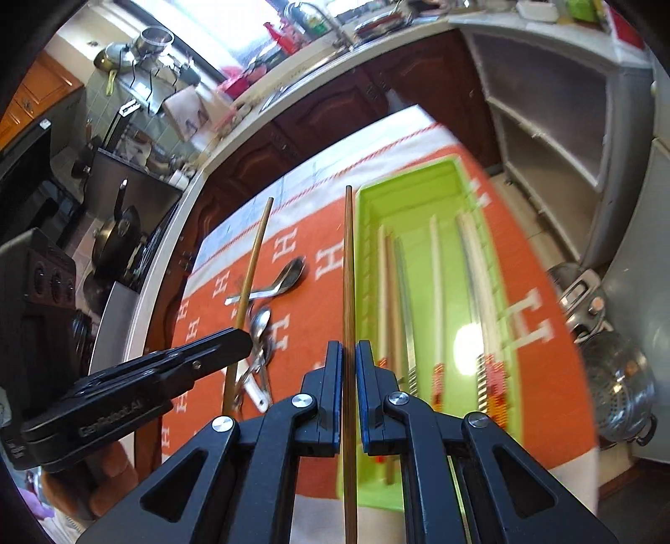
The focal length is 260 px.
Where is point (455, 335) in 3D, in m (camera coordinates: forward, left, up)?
(0.195, -0.089, -0.039)

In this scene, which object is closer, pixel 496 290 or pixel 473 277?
pixel 496 290

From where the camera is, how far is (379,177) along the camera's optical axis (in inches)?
13.58

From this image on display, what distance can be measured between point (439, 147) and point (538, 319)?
0.270 m

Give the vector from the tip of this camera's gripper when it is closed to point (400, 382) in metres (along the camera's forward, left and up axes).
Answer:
(0.071, -0.044, -0.042)

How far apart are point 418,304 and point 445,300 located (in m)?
0.026

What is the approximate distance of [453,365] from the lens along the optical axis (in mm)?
185

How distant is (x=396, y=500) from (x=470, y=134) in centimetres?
112.8

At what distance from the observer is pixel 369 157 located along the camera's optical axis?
38.4cm

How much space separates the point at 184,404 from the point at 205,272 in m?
0.305

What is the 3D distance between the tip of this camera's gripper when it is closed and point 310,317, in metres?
0.170

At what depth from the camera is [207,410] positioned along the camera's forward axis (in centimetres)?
32.2

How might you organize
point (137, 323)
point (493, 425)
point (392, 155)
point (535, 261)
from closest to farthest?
1. point (493, 425)
2. point (535, 261)
3. point (392, 155)
4. point (137, 323)

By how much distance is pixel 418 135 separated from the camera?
0.345m

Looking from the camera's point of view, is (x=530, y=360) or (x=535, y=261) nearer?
(x=530, y=360)

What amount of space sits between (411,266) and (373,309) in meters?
0.060

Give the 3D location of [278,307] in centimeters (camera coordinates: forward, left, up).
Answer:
(33.2, 9.0, -2.6)

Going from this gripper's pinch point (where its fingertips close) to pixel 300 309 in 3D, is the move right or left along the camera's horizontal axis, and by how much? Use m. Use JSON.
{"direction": "left", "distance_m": 0.057}

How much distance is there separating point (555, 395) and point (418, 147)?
0.356 metres

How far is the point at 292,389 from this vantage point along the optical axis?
0.260 m

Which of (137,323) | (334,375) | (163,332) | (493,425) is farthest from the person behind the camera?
(163,332)

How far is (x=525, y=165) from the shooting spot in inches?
27.11

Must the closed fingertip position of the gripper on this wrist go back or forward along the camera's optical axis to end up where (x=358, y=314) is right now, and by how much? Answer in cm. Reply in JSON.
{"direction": "forward", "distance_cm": 7.8}

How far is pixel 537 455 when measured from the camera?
115 mm

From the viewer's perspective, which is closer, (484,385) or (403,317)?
(484,385)

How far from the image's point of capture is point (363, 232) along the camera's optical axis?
0.830ft

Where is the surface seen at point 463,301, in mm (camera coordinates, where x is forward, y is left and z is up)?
(203, -100, -12)
